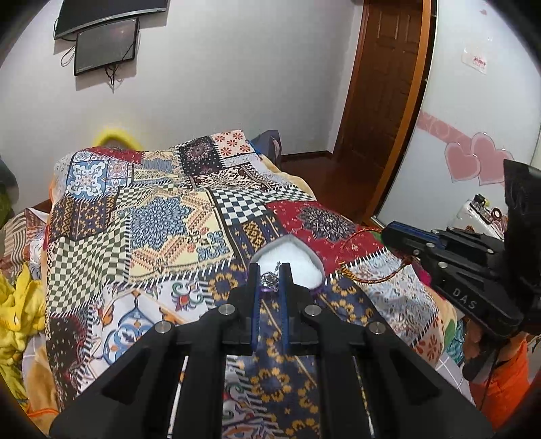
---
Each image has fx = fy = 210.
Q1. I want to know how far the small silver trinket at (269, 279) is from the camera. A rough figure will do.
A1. 246 mm.

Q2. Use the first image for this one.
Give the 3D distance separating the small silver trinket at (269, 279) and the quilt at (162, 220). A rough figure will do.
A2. 222 mm.

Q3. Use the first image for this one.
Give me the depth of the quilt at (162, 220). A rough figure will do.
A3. 334 mm.

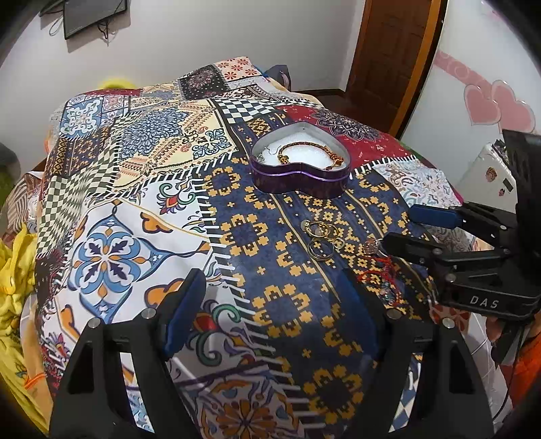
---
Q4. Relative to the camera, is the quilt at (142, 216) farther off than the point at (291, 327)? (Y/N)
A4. Y.

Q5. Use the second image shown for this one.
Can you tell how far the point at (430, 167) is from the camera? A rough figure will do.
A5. 247 mm.

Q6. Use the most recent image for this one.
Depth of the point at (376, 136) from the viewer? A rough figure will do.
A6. 278 mm.

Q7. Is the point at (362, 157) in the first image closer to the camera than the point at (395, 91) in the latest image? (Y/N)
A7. N.

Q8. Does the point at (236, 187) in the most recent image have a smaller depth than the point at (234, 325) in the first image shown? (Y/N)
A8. N.

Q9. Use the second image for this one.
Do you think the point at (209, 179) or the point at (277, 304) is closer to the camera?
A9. The point at (277, 304).

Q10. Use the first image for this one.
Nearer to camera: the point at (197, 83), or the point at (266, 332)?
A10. The point at (266, 332).

